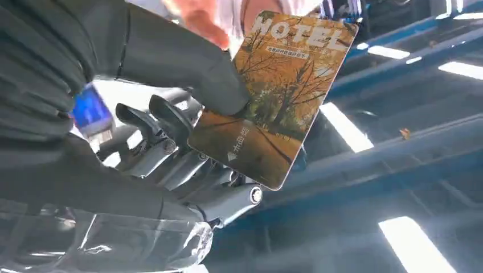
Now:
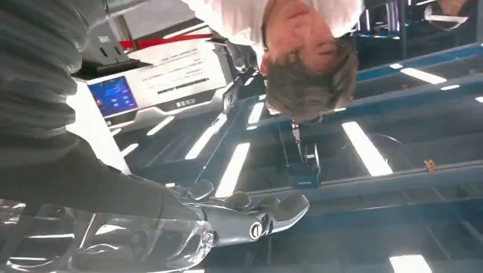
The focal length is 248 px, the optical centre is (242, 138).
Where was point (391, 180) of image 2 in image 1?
[371, 151]
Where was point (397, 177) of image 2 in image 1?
[377, 148]
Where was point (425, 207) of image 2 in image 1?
[406, 173]
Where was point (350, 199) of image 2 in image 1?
[336, 176]
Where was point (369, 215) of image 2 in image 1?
[357, 188]
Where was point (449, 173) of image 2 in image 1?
[423, 138]
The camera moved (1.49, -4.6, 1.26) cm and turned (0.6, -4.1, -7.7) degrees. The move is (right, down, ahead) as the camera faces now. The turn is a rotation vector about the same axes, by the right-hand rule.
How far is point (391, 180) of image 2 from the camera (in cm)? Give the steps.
In image 1: (371, 151)
Lens distortion: small
Corrected for the turn = (371, 151) rotated by (-0.6, 4.1, 7.7) degrees = (391, 173)
Disparity in y = 173 - 180 = -7 px, too small to triangulate
Depth ≈ 223.8 cm
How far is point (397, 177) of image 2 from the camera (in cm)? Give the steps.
In image 1: (377, 148)
Lens distortion: small
Corrected for the turn = (377, 148) rotated by (-0.6, 4.1, 7.7) degrees = (398, 171)
Disparity in y = 171 - 177 = -6 px, too small to triangulate
Depth ≈ 222.7 cm
